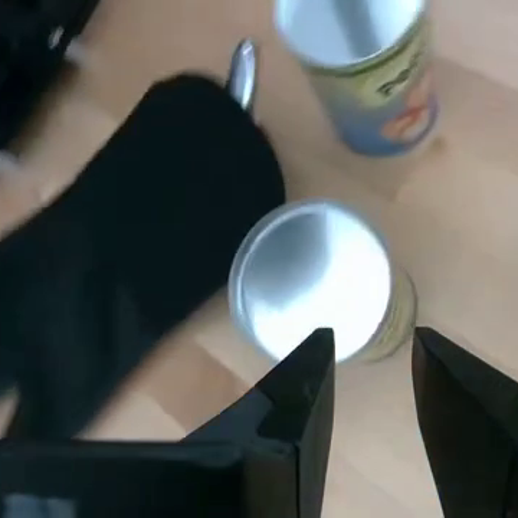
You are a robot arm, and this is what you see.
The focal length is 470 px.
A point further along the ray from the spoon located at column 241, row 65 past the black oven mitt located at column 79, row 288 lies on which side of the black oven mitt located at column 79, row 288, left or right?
left
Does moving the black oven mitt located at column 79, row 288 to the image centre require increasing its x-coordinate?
yes
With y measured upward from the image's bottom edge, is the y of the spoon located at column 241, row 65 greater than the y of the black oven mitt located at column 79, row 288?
yes
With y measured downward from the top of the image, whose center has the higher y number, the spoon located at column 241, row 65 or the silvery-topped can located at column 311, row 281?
the silvery-topped can
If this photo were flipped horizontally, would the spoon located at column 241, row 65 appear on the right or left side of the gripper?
right
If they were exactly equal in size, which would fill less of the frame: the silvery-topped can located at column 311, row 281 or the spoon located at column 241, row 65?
the spoon
